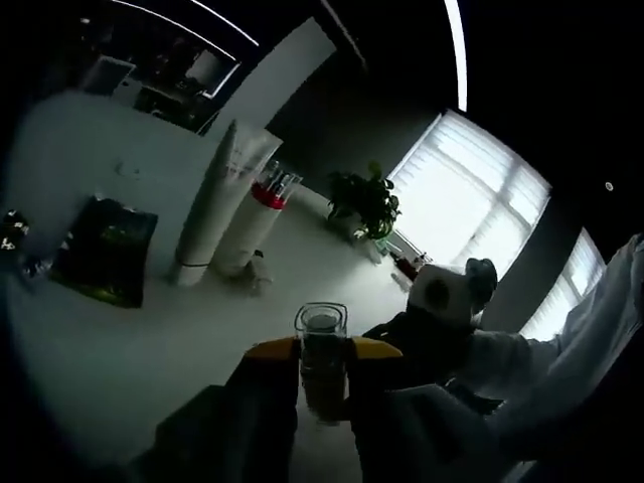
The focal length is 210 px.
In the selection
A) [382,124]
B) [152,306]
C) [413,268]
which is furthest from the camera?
[382,124]

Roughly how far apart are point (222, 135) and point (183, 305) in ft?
9.197

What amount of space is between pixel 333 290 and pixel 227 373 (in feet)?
1.013

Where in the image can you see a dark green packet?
(106, 252)

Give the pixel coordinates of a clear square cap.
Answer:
(321, 324)

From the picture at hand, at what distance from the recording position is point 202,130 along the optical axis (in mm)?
2033

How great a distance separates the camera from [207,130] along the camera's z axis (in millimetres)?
2083

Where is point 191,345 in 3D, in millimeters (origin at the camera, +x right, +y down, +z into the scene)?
(-123, 95, 148)

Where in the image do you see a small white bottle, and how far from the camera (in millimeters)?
[260,274], 282 millimeters

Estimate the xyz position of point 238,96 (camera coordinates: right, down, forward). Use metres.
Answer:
(-1.071, -1.797, 2.005)

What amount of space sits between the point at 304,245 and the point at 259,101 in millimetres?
2608

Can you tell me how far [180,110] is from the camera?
1408mm

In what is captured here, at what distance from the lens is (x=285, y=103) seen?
2.657 m

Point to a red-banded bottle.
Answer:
(257,216)

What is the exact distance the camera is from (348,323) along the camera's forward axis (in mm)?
366

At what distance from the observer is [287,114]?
2.824 m

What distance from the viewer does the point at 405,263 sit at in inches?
52.38

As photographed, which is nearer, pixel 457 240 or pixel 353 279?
pixel 353 279

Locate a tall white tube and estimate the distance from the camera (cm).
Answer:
(216, 196), 16.2 cm

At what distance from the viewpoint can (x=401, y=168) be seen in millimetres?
2382

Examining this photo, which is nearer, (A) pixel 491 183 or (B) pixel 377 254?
(B) pixel 377 254

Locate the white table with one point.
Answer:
(151, 342)

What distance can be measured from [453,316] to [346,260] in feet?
1.720
